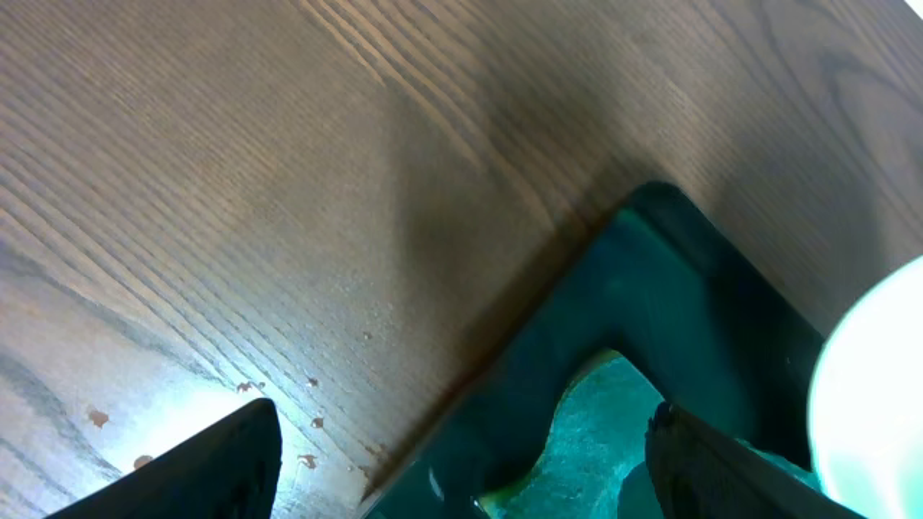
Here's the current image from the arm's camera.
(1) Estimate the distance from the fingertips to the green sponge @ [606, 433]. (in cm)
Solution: 18.6 centimeters
